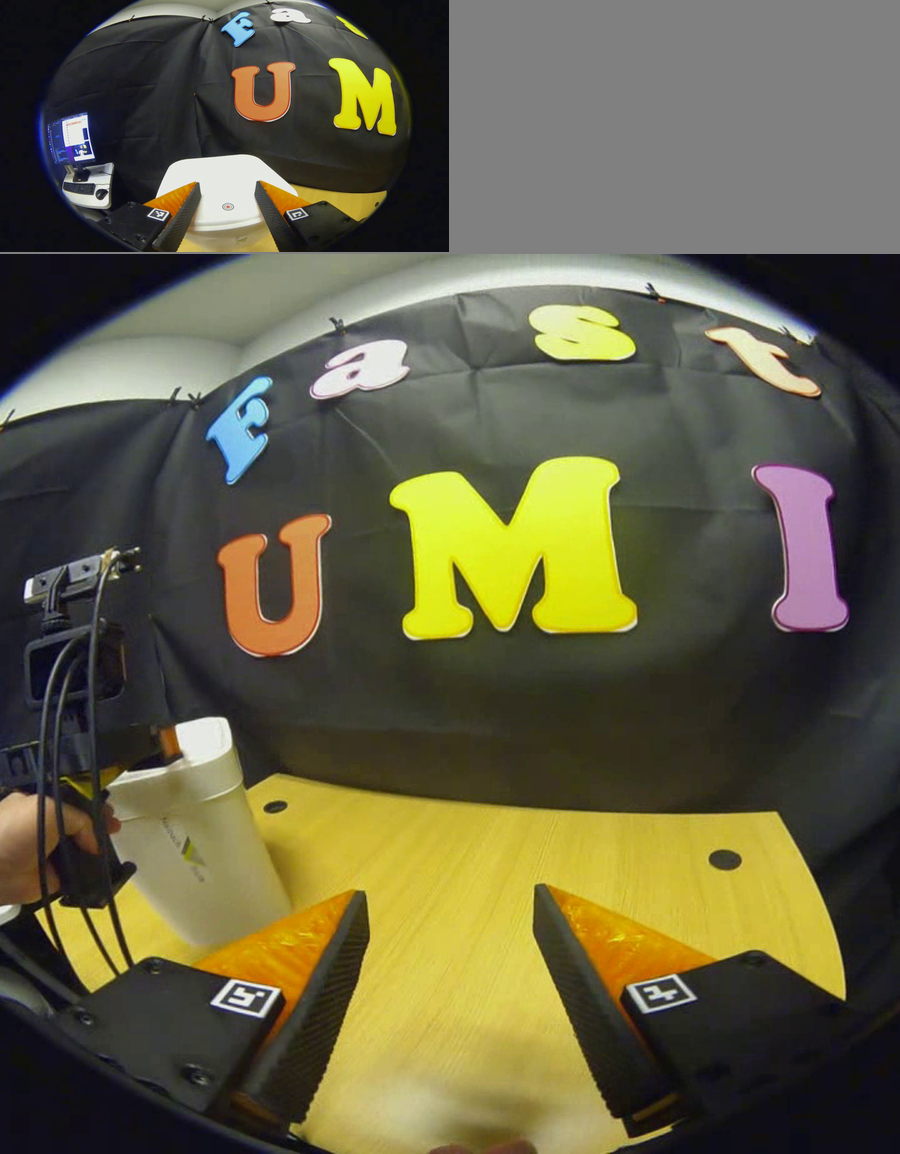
- Seen from the camera, which is farther off, point (215,50) or point (187,162)?
Options: point (187,162) | point (215,50)
- point (215,50)
- So how far is point (251,162) from point (168,215)?
Options: 20 cm | 75 cm | 39 cm
- 20 cm
- Which of the two, point (194,92) or point (168,215), is further from the camera?
Options: point (194,92) | point (168,215)
- point (194,92)
